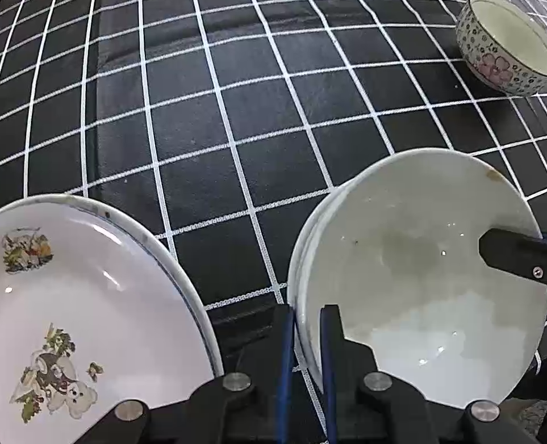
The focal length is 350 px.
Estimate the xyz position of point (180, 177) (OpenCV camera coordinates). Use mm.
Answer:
(-54, -26, 198)

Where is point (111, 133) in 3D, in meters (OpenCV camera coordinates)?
(-0.106, -0.057, 0.204)

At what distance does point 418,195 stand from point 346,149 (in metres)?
0.087

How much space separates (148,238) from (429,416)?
12.5 centimetres

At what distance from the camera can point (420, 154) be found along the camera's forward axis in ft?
0.388

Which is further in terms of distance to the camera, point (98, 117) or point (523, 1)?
point (523, 1)

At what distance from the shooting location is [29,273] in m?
0.149

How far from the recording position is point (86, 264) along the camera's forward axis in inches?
5.88

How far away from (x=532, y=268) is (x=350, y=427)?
0.323ft

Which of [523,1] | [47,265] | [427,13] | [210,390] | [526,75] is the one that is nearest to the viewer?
[210,390]

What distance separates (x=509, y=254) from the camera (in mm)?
117

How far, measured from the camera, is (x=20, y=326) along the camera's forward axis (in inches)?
5.60

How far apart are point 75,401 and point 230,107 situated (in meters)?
0.193

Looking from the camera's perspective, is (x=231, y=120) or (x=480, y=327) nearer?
(x=480, y=327)

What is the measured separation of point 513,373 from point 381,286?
69mm

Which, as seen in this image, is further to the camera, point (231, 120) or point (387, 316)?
point (231, 120)

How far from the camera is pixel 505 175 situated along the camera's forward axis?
0.704ft

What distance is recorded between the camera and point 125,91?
215 mm

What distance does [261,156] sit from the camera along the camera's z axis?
205 mm

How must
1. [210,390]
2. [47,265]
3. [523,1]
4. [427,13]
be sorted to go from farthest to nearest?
[523,1] → [427,13] → [47,265] → [210,390]

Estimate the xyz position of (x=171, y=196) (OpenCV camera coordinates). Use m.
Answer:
(-0.058, -0.014, 0.194)

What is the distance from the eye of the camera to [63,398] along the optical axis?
0.439 feet

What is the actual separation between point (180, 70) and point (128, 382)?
7.80 inches
